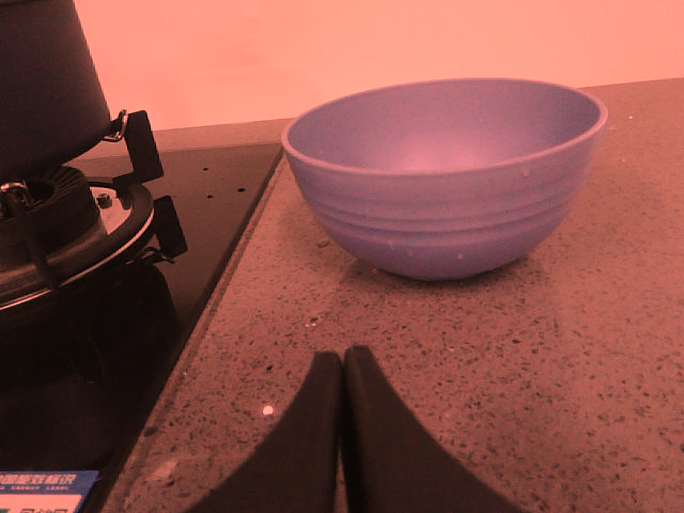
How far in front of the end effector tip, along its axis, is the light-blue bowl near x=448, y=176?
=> around 8.6cm
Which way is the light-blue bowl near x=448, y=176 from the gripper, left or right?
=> right
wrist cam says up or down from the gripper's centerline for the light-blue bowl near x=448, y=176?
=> up
